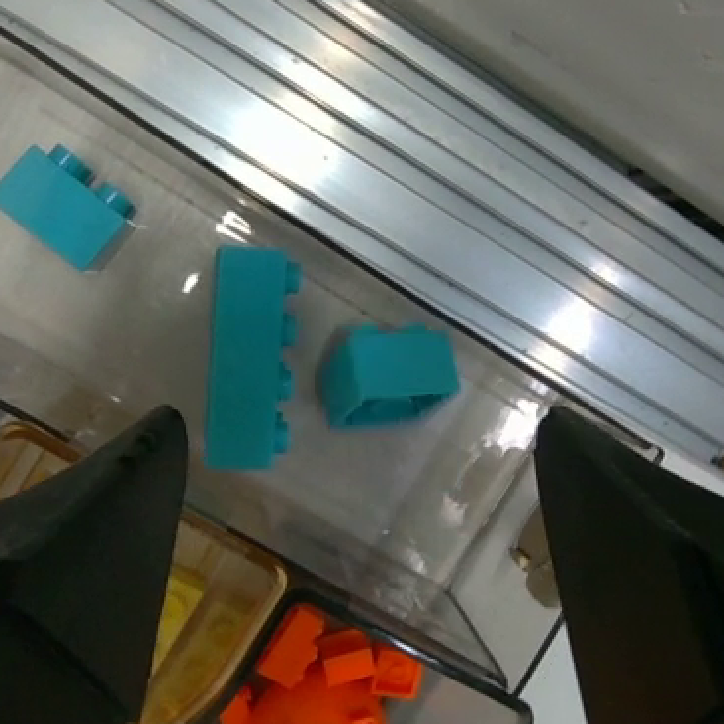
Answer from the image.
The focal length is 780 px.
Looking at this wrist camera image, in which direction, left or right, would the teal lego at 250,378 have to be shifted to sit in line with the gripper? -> right
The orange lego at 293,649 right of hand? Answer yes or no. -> no
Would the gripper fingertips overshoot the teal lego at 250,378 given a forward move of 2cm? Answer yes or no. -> no
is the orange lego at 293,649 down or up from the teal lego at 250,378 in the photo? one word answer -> down
